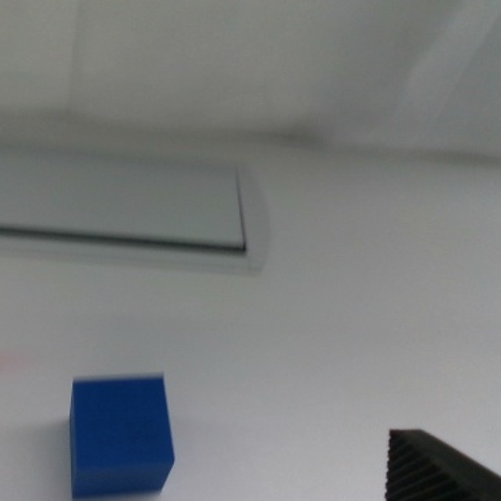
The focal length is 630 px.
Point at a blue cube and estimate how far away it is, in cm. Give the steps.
Pixel: (123, 446)
Edge pixels: (71, 438), (169, 433)
Apparent span = sqrt((169 - 71)^2 + (438 - 433)^2) = 98 px
True span ≈ 5.1 cm
Depth = focal length * true span / apparent span = 630 * 5.1 / 98 = 32.8 cm
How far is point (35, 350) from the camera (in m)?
0.413
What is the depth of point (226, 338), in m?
0.441
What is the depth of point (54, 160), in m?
0.525
